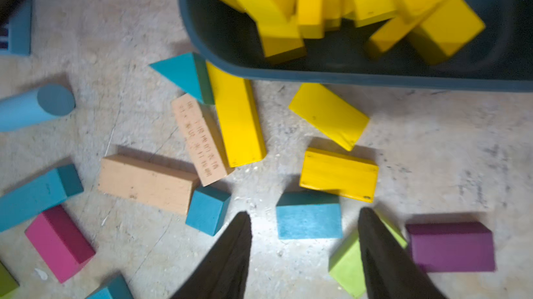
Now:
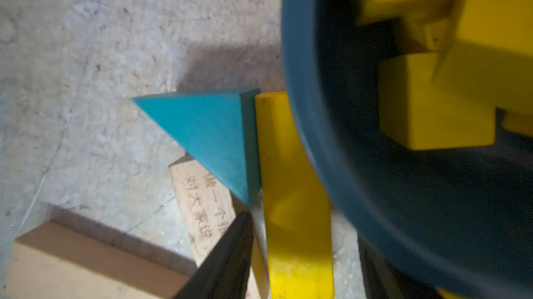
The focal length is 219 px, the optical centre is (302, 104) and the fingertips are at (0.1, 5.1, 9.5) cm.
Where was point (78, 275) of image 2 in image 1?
[133, 170]
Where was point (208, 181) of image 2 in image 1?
[189, 105]
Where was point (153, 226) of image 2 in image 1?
[168, 146]
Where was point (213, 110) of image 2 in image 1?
[182, 61]
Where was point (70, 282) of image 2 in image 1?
[129, 176]
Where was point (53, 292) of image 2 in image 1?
[122, 182]
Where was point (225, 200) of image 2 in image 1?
[199, 114]
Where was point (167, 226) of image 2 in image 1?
[176, 145]
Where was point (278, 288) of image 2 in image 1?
[232, 158]
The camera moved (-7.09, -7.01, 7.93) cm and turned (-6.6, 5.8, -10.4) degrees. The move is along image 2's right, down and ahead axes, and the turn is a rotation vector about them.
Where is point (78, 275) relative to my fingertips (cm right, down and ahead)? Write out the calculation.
Same point in image 1: (133, 170)
Lens distortion: small
With the camera's turn undone = (133, 170) rotated by (6.6, -5.8, 10.4) degrees = (91, 113)
Shift in y = 113 - 275 = -162 px
Pixels from centre = 113 - 104 = 9 px
Depth = (focal length × move down - pixels from centre × move ahead) / shift = (219 × (-7.01) - 9 × 7.93) / (-162) = (-1535.19 - 71.37) / (-162) = -1606.56 / (-162) = 9.9 cm
Right of the camera ≈ -10.2 cm
Down from the camera ≈ 7.3 cm
From the fingertips = (right, down, depth) - fingertips = (-10.2, 7.3, 9.9) - (0.1, 5.1, 9.5) = (-10.3, 2.2, 0.4) cm
Is that point where the fingertips would close? no
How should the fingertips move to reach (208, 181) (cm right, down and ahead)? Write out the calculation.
Same point in image 1: (189, 105)
Lens distortion: small
With the camera's turn undone = (189, 105) rotated by (6.6, -5.8, 10.4) degrees = (162, 55)
Shift in y = 55 - 181 = -126 px
Pixels from centre = 55 - 104 = -49 px
Depth = (focal length × move down - pixels from centre × move ahead) / shift = (219 × (-7.01) - (-49) × 7.93) / (-126) = (-1535.19 - (-388.57)) / (-126) = -1146.62 / (-126) = 9.1 cm
Right of the camera ≈ -3.9 cm
Down from the camera ≈ 3.0 cm
From the fingertips = (right, down, depth) - fingertips = (-3.9, 3.0, 9.1) - (0.1, 5.1, 9.5) = (-4.0, -2.1, -0.4) cm
Is that point where the fingertips would close? no
